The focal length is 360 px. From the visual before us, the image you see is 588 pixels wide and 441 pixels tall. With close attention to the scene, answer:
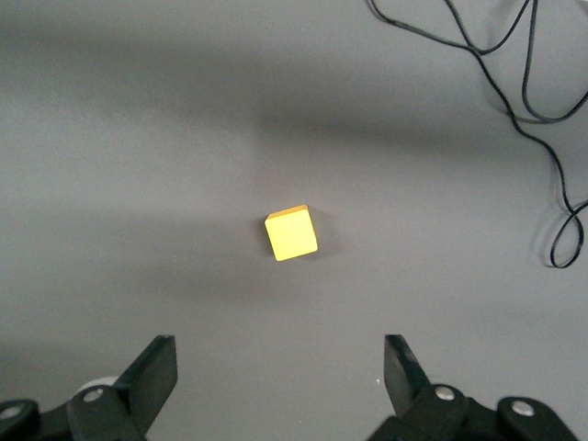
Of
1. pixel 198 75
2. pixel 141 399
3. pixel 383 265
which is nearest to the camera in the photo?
pixel 141 399

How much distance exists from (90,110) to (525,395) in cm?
68.5

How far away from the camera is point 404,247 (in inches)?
17.93

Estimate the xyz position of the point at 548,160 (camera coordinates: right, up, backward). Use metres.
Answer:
(0.311, 0.076, -0.435)

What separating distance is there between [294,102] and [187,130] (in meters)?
0.135

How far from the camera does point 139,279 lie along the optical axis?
46.8cm

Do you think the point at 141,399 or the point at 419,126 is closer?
the point at 141,399

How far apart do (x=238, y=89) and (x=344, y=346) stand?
358 millimetres

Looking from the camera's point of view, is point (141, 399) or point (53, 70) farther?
point (53, 70)

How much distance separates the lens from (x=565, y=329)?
1.543 ft

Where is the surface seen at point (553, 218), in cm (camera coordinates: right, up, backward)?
(32.6, 0.5, -44.7)

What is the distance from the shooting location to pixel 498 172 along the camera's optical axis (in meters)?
0.438

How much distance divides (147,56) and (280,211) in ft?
0.804

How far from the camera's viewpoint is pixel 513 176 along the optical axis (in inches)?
17.29

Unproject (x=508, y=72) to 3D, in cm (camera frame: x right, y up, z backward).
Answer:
(25.3, 17.8, -41.9)

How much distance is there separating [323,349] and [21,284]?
1.362 ft

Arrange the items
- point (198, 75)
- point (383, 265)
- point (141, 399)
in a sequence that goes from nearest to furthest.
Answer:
point (141, 399), point (198, 75), point (383, 265)

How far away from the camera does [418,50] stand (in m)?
0.417

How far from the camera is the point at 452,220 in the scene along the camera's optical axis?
1.473ft

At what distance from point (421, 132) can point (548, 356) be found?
35.0 centimetres

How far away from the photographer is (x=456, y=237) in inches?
17.80

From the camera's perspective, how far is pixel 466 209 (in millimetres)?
446

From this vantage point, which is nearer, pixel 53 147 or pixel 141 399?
pixel 141 399
